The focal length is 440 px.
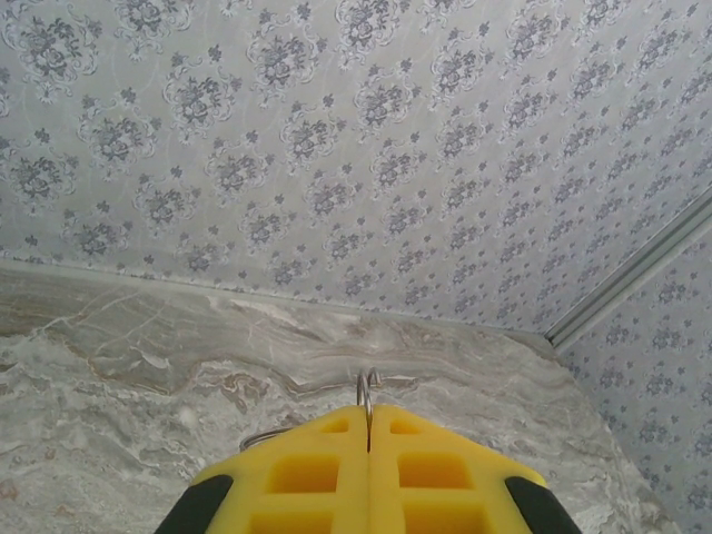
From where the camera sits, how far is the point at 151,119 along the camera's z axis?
41.2cm

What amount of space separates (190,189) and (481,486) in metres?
0.476

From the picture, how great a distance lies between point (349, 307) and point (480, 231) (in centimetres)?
22.9

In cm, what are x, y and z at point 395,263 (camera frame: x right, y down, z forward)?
(5.1, -0.7, 65.7)

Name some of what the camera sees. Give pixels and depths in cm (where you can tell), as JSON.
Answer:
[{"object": "floral grey wallpaper wall", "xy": [334, 134], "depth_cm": 47.9}, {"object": "thin dull-grey metal oval keyring", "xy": [364, 387]}]

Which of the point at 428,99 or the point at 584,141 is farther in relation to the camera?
the point at 584,141

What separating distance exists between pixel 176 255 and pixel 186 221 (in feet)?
0.173

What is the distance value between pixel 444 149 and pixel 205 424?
410mm

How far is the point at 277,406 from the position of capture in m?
0.484

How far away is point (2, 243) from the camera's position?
1.489 feet

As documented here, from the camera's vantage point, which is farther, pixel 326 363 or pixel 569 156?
pixel 569 156

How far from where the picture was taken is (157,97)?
40.0 centimetres

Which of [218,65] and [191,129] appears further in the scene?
[191,129]

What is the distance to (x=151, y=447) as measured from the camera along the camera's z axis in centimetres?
38.8

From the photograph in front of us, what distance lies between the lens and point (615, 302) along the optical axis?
88.6 cm

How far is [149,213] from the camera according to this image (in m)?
0.479

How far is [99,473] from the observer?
1.162 ft

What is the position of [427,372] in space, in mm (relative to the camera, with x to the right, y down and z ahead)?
(99, 156, 653)
